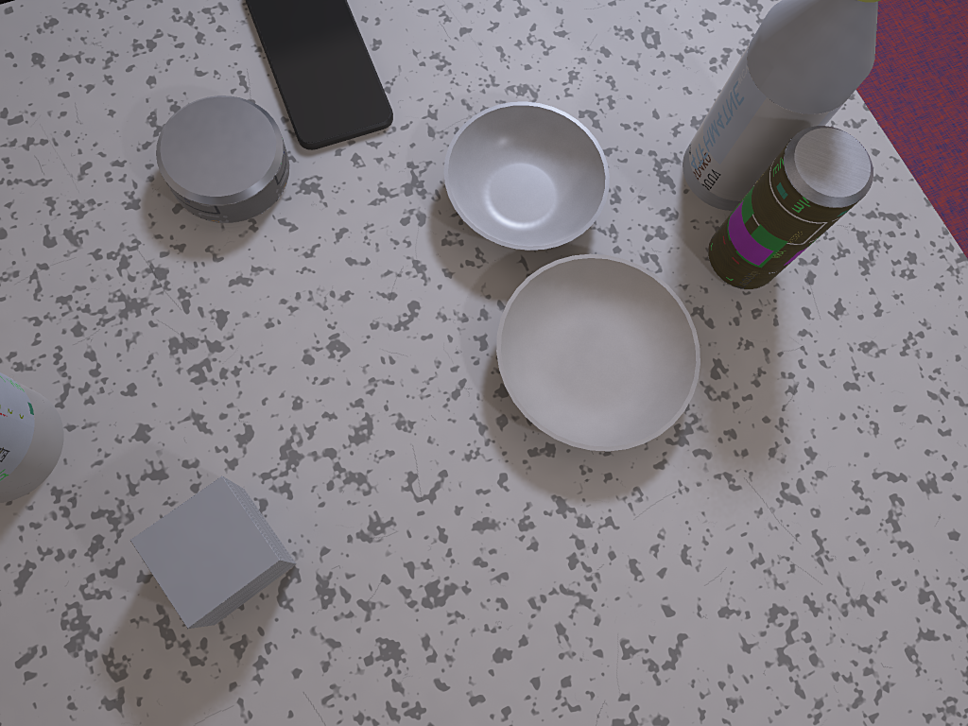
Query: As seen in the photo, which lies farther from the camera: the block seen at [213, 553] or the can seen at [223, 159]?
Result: the can
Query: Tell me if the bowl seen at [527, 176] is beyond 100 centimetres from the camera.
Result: no
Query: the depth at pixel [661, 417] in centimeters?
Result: 51.5 centimetres
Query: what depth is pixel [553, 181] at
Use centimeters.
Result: 57.7 centimetres
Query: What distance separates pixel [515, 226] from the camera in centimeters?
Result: 56.4 centimetres
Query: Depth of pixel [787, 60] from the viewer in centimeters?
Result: 44.5 centimetres
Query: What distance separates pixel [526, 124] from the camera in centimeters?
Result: 57.4 centimetres
